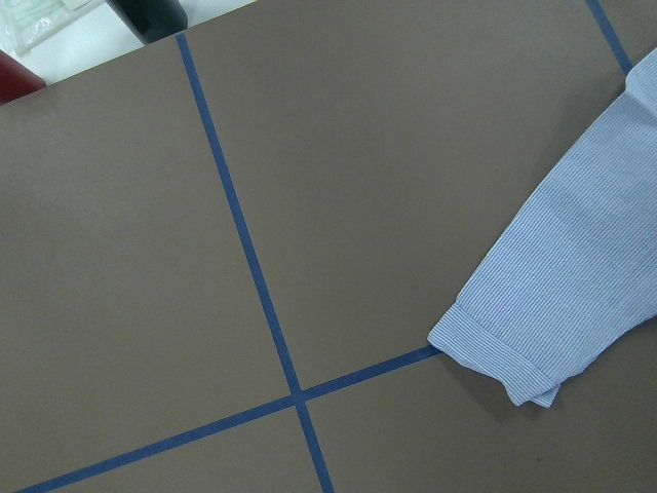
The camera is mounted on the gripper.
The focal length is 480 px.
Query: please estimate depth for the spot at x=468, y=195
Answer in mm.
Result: 449 millimetres
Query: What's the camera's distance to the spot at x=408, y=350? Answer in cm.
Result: 43.5 centimetres
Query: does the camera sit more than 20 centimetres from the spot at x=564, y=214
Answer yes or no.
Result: yes
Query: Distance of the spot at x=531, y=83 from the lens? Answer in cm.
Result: 45.8 centimetres
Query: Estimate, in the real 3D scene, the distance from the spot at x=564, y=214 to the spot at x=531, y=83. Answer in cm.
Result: 13.1 centimetres
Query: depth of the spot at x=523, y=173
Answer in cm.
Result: 44.7 centimetres
